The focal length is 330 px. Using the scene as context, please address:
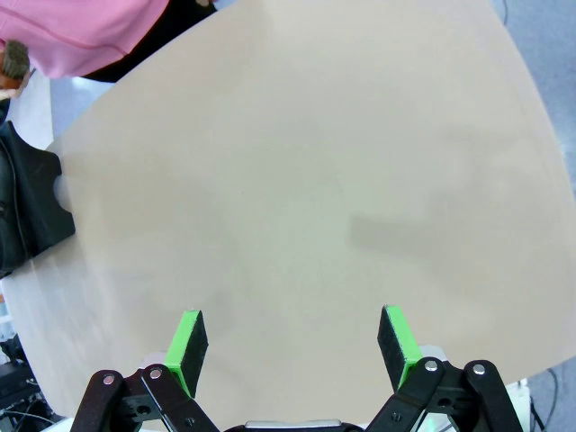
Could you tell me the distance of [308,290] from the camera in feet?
1.25

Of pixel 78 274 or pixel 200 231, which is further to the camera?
pixel 78 274

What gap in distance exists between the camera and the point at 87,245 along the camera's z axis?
0.50m

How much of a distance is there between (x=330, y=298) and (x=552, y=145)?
0.32m

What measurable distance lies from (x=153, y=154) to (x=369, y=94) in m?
0.30

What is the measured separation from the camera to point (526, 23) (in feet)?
2.92

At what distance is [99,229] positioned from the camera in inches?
19.03

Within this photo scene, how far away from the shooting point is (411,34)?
1.032 ft

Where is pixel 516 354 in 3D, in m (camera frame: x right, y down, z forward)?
(0.276, 0.159, 0.304)

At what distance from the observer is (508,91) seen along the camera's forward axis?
28.7cm

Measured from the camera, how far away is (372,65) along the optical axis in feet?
1.09

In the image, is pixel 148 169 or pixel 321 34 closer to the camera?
pixel 321 34

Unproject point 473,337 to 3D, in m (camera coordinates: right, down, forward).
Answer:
(0.216, 0.134, 0.322)

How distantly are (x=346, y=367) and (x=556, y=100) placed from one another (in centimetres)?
128.6

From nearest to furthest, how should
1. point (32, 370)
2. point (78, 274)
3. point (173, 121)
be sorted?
point (173, 121) → point (78, 274) → point (32, 370)

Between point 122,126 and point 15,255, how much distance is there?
1.114 ft

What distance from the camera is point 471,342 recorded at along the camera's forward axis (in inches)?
12.70

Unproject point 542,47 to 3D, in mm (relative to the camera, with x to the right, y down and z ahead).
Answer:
(1029, -711, 885)

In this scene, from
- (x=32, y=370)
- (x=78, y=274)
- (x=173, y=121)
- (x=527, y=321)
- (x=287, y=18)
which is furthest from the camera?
(x=32, y=370)

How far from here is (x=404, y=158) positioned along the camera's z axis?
33.3 centimetres

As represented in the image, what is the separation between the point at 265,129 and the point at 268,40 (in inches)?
4.68

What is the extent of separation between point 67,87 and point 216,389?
7.353 feet
